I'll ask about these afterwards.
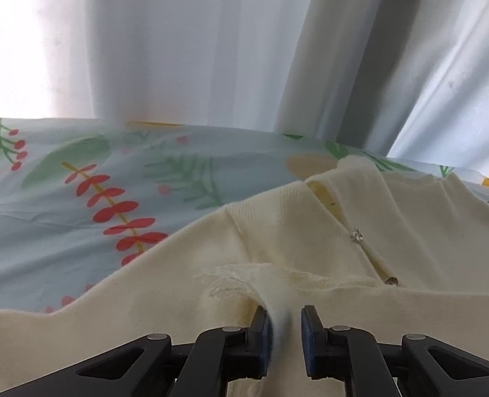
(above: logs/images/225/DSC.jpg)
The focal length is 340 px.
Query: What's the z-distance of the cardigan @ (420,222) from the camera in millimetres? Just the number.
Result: 242
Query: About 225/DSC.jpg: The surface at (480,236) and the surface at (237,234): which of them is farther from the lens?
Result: surface at (480,236)
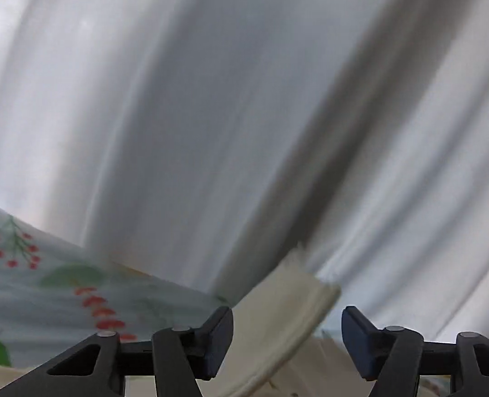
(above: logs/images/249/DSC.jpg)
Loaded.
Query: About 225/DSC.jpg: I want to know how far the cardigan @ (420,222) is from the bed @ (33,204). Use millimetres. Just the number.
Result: 298
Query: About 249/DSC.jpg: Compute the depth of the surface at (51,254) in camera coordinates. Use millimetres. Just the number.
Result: 363
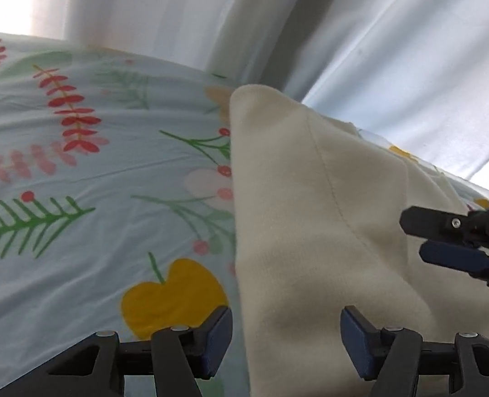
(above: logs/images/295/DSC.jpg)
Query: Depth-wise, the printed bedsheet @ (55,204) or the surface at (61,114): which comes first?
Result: printed bedsheet @ (55,204)
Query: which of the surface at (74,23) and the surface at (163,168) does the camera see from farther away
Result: surface at (74,23)
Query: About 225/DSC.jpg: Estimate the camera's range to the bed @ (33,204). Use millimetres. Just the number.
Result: 222
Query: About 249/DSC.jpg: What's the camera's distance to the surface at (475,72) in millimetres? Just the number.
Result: 392
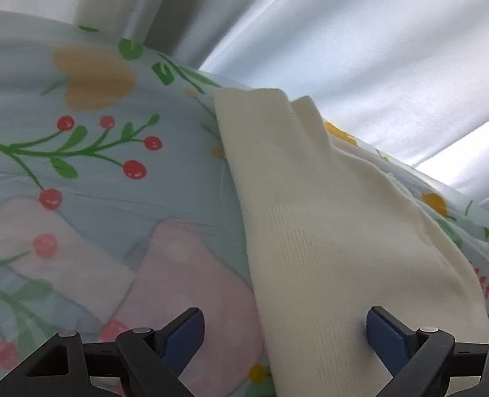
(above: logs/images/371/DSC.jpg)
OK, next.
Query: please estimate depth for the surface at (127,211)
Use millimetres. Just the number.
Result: 175
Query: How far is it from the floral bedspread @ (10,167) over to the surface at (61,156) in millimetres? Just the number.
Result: 31
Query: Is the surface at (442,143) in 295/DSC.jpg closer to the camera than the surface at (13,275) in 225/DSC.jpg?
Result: no
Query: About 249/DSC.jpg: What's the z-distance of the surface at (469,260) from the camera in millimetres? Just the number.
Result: 505
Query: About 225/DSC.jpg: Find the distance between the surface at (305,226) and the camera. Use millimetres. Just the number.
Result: 206
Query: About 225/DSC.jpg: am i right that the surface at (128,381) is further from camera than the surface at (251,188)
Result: no
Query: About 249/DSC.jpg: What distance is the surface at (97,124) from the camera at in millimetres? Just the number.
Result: 384
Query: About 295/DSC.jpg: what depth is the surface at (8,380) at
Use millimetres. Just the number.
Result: 124
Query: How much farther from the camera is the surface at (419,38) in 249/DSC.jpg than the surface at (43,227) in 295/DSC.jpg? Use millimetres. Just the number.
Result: 189
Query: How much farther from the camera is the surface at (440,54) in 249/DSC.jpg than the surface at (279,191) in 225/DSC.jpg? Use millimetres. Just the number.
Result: 174
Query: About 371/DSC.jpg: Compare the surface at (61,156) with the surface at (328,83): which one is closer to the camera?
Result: surface at (61,156)
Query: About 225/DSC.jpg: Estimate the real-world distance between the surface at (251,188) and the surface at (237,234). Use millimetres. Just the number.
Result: 57
